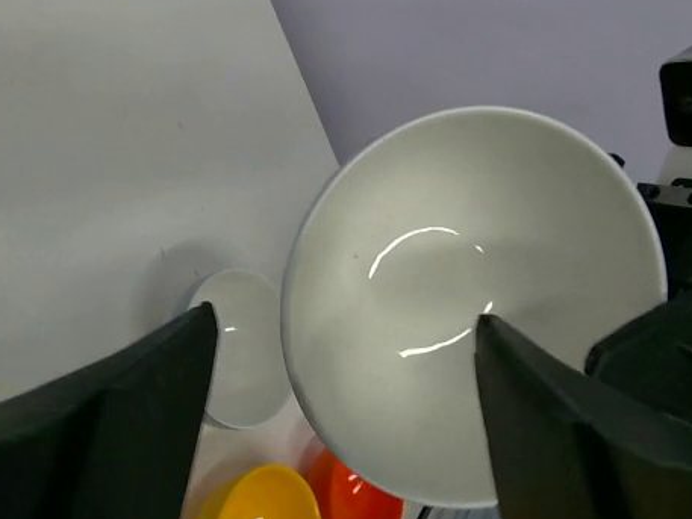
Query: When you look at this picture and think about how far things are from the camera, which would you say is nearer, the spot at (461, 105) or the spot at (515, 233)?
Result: spot at (515, 233)
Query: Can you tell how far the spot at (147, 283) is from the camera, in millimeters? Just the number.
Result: 460
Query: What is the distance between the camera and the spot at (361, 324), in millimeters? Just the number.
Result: 194
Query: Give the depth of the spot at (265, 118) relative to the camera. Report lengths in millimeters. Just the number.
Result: 617
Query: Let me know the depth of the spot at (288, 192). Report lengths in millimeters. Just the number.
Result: 621
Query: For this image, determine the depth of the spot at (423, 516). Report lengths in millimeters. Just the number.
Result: 694
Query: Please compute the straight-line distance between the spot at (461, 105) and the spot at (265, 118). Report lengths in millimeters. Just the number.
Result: 217
